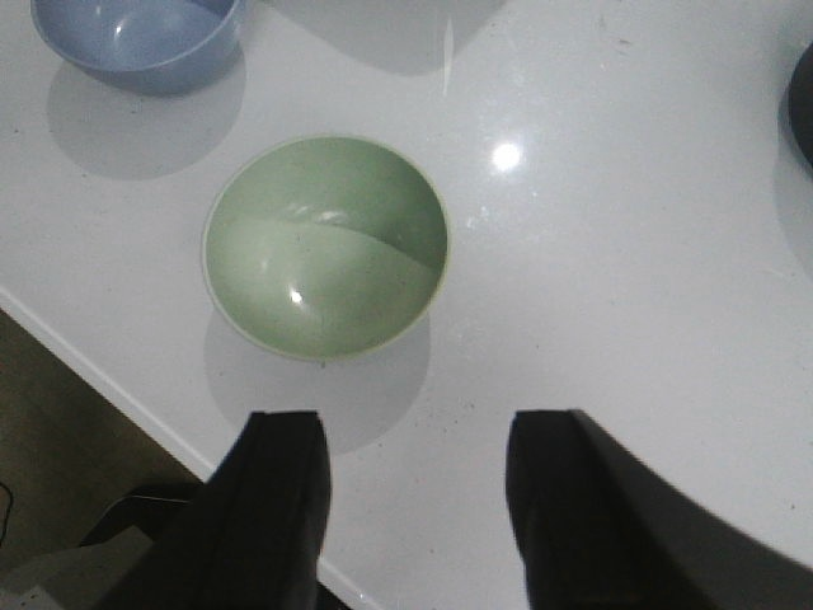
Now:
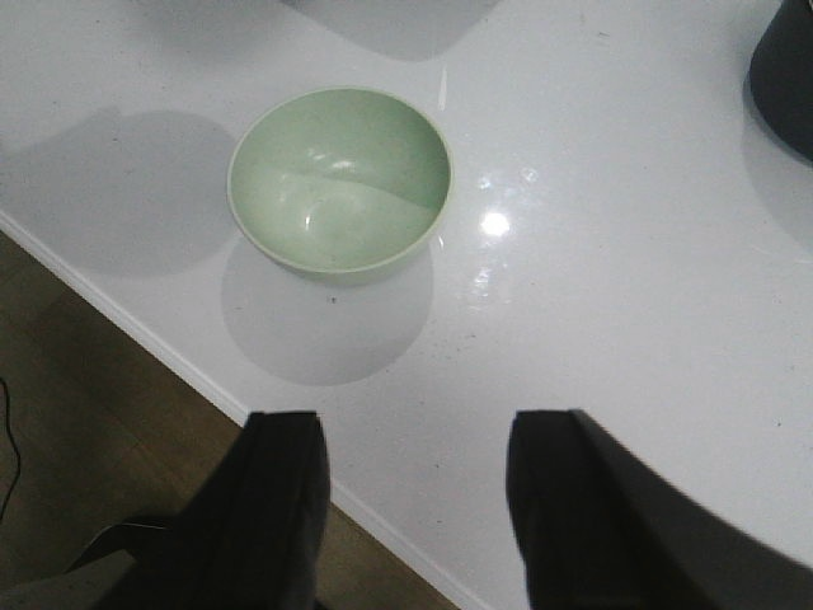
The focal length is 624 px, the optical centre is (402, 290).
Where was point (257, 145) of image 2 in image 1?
[235, 202]
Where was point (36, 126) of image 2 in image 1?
out of view
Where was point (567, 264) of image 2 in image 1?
[573, 323]
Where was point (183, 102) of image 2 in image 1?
[159, 130]
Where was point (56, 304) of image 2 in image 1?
hidden
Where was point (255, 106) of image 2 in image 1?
[238, 134]
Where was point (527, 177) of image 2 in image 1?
[533, 218]
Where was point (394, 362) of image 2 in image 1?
[386, 436]
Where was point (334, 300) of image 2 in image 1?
[323, 364]
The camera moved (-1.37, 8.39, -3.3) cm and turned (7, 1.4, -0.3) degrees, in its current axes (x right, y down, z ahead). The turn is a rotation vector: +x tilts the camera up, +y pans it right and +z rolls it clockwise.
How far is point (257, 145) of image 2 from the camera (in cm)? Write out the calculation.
Same point in image 1: (235, 202)
Lens distortion: small
Corrected for the turn = (235, 202) rotated by (-7, -1.4, 0.3) degrees = (221, 278)
Parallax in y = 278 - 145 = 133 px
Pixels from centre = 278 - 290 = -12 px
Depth = (focal length * move down - pixels from centre * move ahead) / parallax = (624 * 8.39 - (-12) * (-3.3)) / 133 = (5235.36 - 39.6) / 133 = 5195.76 / 133 = 39.1 cm
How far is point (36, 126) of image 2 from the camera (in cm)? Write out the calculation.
Same point in image 1: out of view, so can't triangulate
Depth by eye: about 46.3 cm
